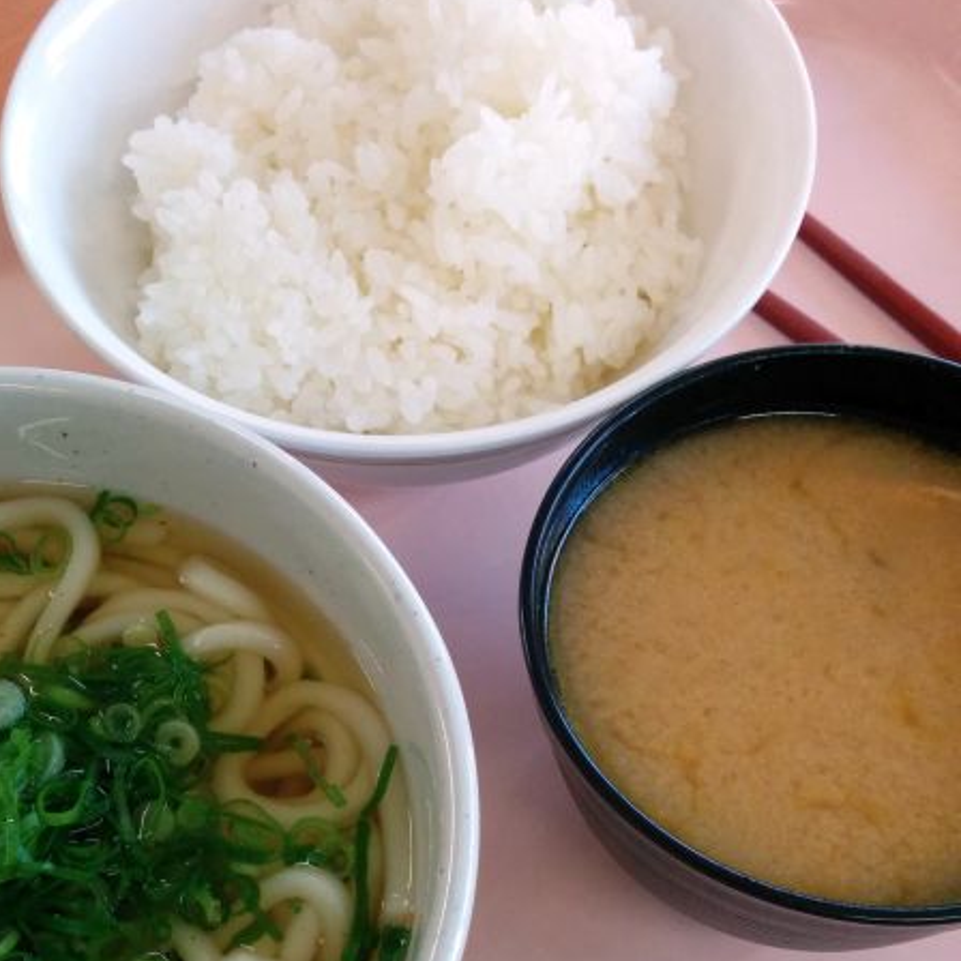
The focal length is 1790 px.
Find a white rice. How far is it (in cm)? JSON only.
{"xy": [417, 191], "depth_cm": 32.5}
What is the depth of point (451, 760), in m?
0.228
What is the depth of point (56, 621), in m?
0.281
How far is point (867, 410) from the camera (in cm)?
29.2
